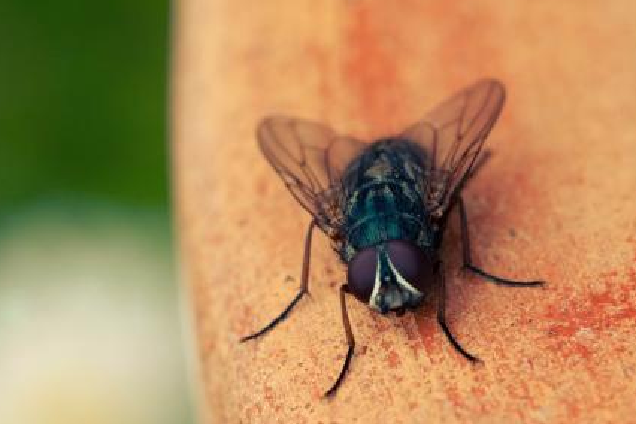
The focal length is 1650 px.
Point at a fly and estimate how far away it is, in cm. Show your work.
Position in the image: (385, 202)
Edge pixels: (329, 396), (484, 79)
Span in pixels = √((484 − 329)² + (396 − 79)²) = 353 px
Actual span ≈ 1.2 cm
Depth = focal length × actual span ÷ span in pixels = 1650 × 1.2 ÷ 353 = 5.6 cm
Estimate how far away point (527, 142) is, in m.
0.054
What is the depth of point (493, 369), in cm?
4.7
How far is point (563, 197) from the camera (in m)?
0.052
